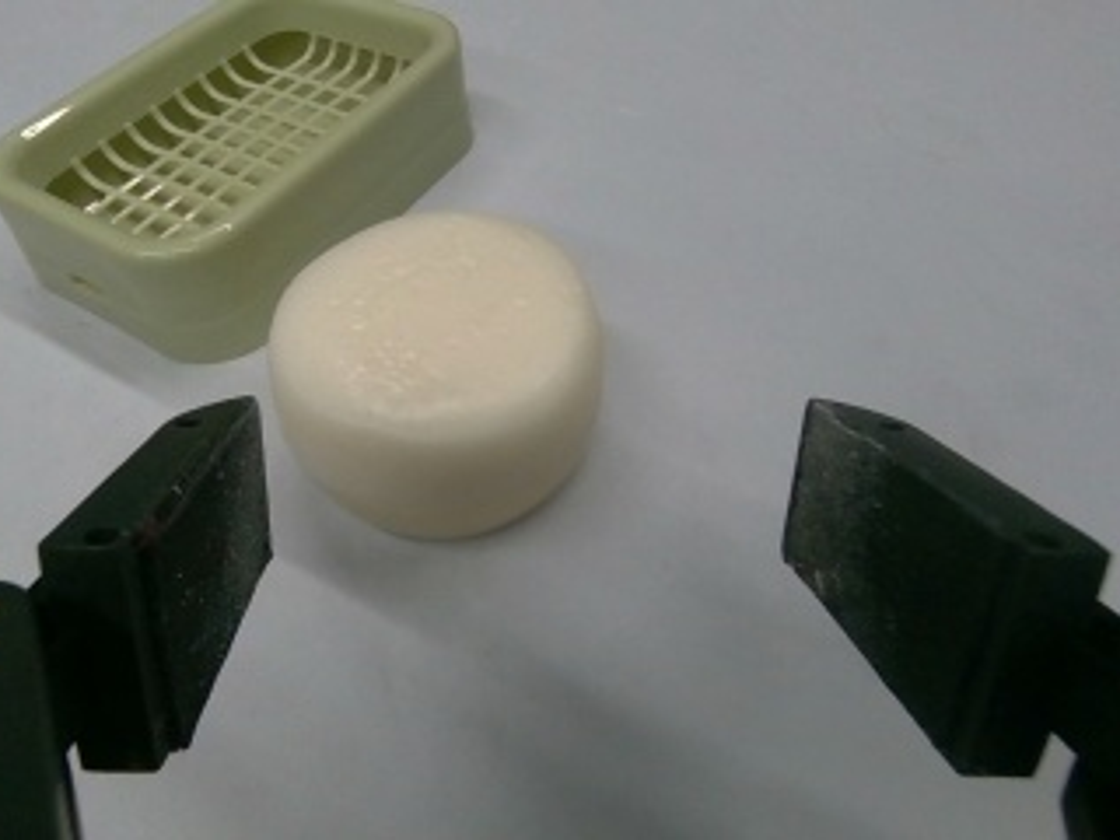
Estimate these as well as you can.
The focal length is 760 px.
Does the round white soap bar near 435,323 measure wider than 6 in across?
no
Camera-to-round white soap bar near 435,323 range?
5.6 in
